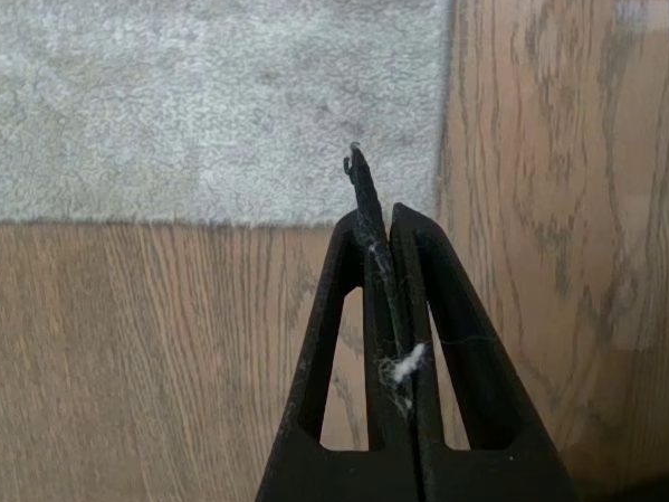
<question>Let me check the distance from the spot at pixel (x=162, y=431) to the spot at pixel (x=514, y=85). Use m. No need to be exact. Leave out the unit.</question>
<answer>0.37</answer>
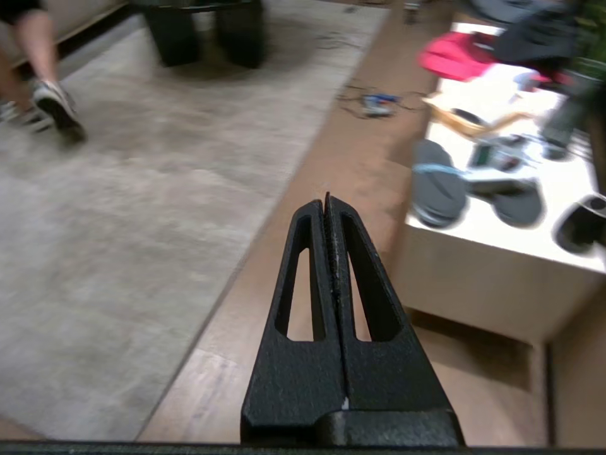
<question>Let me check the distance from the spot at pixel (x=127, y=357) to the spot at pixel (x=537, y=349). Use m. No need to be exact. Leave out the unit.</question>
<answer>1.11</answer>
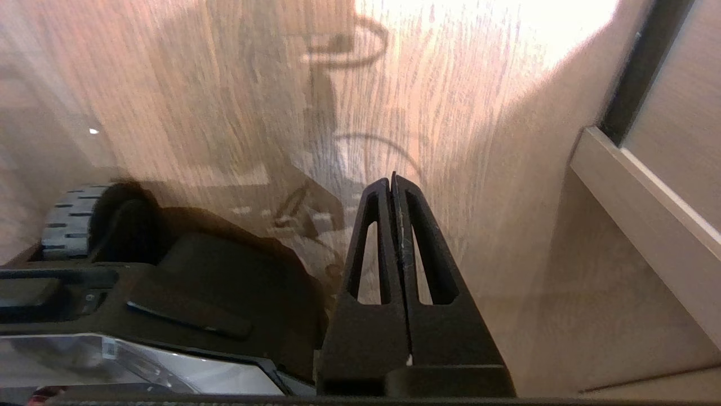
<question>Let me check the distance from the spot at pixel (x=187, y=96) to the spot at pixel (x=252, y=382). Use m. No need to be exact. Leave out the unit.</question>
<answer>0.32</answer>
